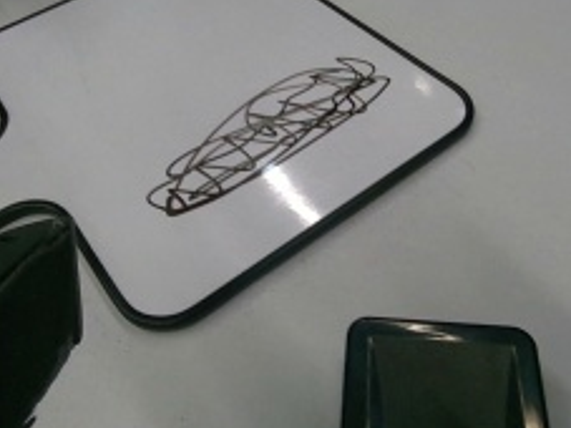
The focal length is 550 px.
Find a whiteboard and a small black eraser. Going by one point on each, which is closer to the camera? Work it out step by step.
Whiteboard: at (182, 132), depth ≈ 23.2 cm
Small black eraser: at (441, 409), depth ≈ 13.3 cm
Comparison: 13.3 < 23.2
Closer to the camera: small black eraser
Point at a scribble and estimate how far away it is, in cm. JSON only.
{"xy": [272, 137], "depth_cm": 22.6}
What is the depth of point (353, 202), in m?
0.202
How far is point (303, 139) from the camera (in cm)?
22.4
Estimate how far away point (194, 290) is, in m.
0.186
